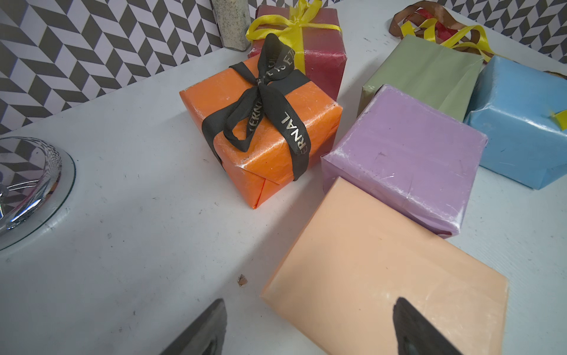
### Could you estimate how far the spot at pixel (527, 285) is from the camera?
~22.5 cm.

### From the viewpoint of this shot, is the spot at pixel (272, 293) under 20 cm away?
Yes.

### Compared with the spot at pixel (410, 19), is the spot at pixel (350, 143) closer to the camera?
Yes.

